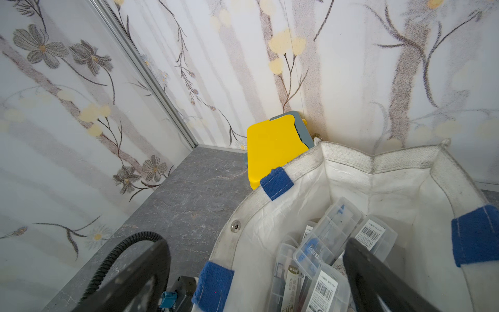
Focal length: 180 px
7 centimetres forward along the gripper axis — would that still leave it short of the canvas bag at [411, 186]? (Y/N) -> Y
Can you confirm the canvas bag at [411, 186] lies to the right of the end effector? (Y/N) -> Y
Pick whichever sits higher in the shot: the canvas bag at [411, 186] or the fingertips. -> the canvas bag at [411, 186]
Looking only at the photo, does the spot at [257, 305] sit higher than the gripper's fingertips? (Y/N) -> N
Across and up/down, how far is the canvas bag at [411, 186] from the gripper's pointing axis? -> 19.3 centimetres to the right and 4.4 centimetres down
